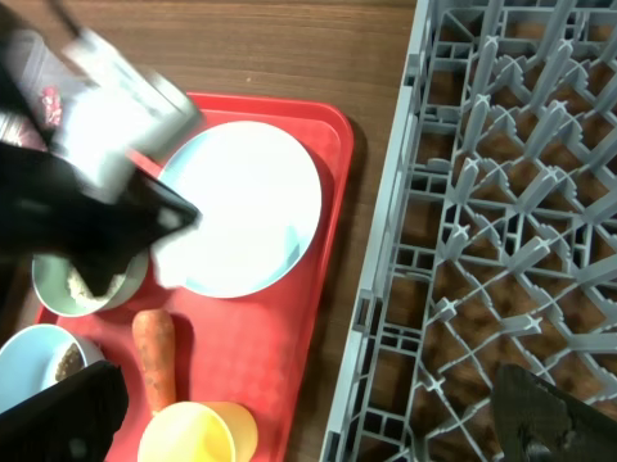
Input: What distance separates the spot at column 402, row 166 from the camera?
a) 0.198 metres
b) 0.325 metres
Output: b
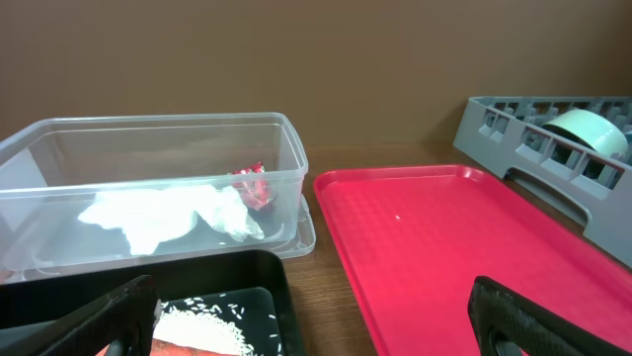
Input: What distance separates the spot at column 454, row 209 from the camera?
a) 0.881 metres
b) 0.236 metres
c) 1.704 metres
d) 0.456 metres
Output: d
